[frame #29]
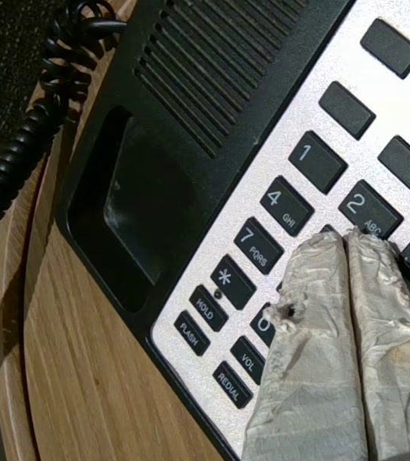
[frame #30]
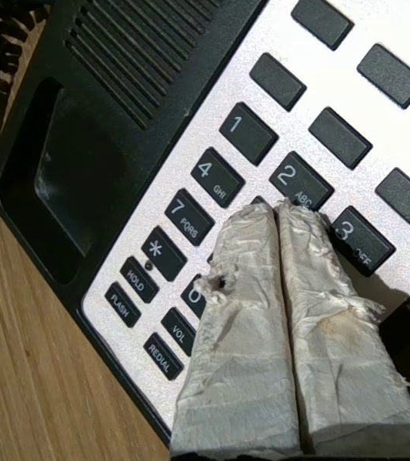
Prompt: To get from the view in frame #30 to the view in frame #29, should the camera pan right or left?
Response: left

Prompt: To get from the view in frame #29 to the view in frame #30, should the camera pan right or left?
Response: right

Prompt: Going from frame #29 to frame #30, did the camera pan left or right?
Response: right

